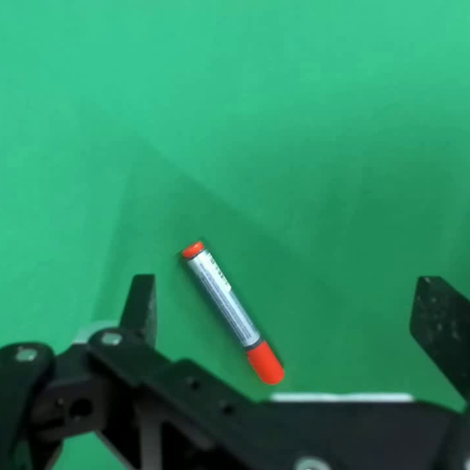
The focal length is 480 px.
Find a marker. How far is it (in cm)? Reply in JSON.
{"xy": [202, 263], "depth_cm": 35.3}
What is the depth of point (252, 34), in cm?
35.8
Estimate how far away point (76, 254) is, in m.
0.354
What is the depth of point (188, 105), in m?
0.356
